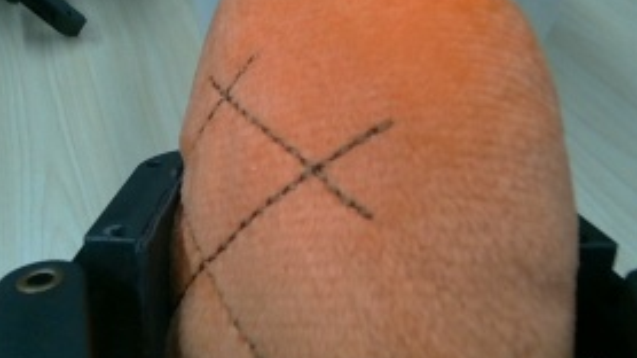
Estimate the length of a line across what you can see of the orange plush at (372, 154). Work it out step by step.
Real span ≈ 5.6 cm
Endpoints: (184, 154), (567, 154)
Span in pixels = 567 - 184 = 383 px
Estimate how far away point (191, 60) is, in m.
0.343
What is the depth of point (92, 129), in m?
0.306
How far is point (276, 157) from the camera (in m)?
0.066
